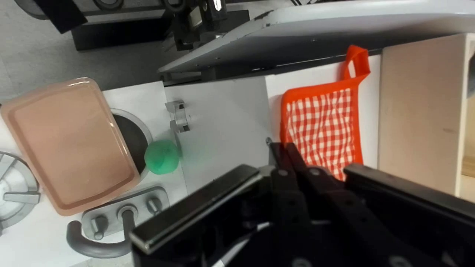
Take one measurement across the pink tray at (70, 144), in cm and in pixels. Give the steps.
Real size ≈ 22.2 cm
Opposite edges: (43, 87), (101, 204)
Size in pixels = √((101 − 43)² + (204 − 87)²) = 131 px
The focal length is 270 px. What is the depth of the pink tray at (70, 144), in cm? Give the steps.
Depth = focal length × real size / size in pixels = 270 × 22.2 / 131 = 45.8 cm
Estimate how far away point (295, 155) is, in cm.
14.6
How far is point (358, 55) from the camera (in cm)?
21.0
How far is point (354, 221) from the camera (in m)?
0.084
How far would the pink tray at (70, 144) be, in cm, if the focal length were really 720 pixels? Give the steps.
Depth = focal length × real size / size in pixels = 720 × 22.2 / 131 = 122.0 cm
